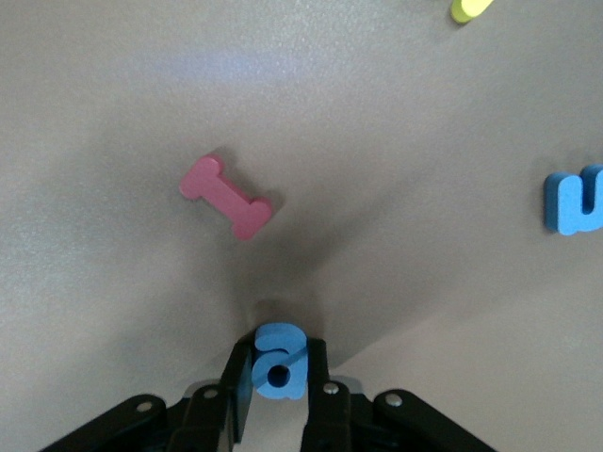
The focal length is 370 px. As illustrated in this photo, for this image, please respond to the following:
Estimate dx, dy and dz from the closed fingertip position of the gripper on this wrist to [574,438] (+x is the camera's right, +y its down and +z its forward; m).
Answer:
(0.145, 0.045, 0.016)

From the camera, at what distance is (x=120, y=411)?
10.5 centimetres

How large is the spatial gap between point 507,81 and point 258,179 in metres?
0.09

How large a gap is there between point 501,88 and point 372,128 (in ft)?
0.15

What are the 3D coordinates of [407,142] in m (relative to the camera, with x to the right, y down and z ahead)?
(0.037, -0.031, 0.131)

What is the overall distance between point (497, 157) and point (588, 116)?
0.04 metres

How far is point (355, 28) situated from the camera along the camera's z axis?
0.12 metres

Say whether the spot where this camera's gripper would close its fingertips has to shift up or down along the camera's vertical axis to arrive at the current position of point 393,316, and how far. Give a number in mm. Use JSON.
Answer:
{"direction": "up", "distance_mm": 22}

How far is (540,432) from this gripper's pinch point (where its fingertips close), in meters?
0.13

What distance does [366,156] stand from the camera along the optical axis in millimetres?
132

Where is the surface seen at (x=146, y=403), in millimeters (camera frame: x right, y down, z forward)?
(-47, 53, 108)

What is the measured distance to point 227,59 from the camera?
12.0 centimetres

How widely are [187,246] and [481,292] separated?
0.12 m

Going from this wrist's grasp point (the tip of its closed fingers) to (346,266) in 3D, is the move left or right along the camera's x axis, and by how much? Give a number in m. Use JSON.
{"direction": "right", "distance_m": 0.028}

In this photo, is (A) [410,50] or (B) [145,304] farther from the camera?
(B) [145,304]

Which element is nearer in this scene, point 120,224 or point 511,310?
point 120,224

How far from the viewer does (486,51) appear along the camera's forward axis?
0.12 metres

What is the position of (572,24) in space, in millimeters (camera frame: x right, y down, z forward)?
(90, -68, 122)

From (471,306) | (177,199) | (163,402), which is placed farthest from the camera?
(471,306)

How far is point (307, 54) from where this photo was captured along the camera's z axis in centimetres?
12.0

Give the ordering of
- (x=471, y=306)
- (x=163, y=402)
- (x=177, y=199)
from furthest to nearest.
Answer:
(x=471, y=306), (x=177, y=199), (x=163, y=402)

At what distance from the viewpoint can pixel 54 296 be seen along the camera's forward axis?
0.464ft

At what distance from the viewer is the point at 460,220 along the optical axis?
141mm

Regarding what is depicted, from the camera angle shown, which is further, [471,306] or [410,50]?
[471,306]

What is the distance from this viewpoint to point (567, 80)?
0.417 ft

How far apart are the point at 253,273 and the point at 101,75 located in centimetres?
8.6

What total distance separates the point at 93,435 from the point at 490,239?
5.80 inches
